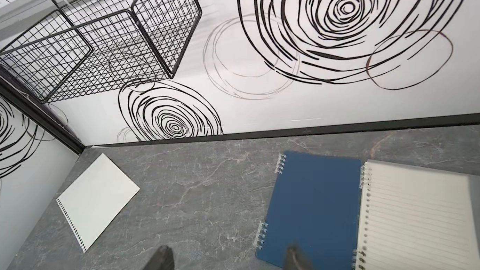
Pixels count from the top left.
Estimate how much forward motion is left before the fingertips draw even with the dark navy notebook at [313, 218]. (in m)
0.240 metres

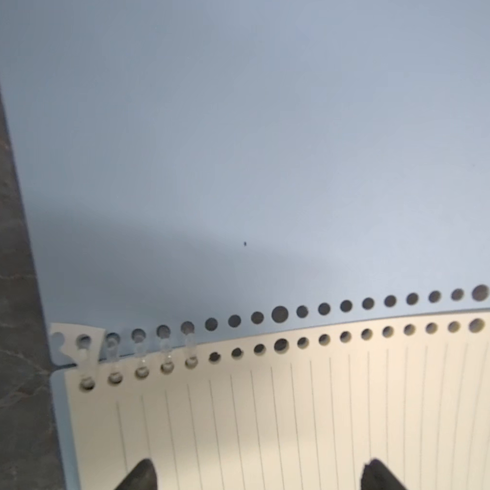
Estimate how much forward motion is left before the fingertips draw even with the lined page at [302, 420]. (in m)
0.041 metres

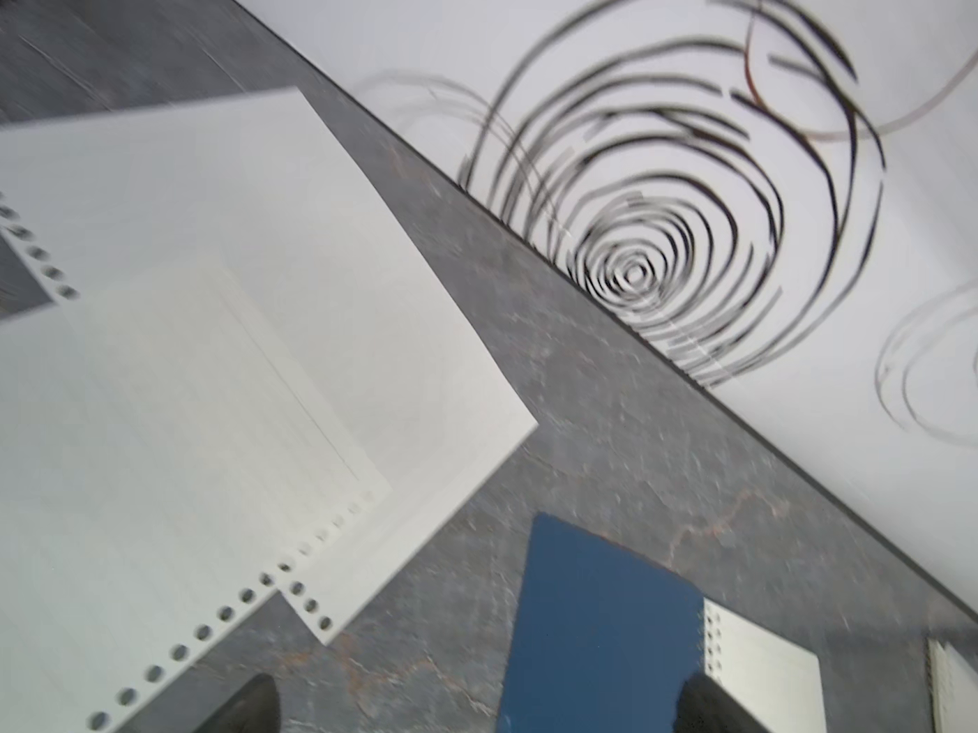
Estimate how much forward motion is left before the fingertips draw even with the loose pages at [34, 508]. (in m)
0.077 metres

